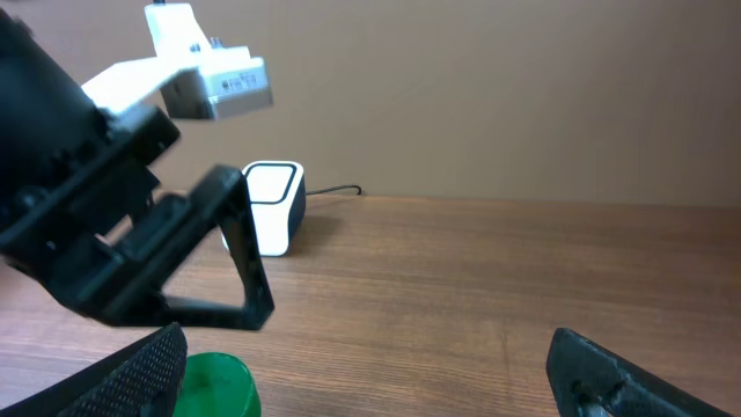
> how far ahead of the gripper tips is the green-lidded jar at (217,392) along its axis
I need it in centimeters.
Around 7.2 cm to go.
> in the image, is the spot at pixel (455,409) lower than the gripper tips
Yes.
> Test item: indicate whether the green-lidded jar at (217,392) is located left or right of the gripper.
Hmm, left.
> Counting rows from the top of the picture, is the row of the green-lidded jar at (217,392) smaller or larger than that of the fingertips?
The row number is larger for the green-lidded jar at (217,392).
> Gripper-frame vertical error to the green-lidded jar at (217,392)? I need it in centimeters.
It's 10.6 cm down in the gripper's frame.
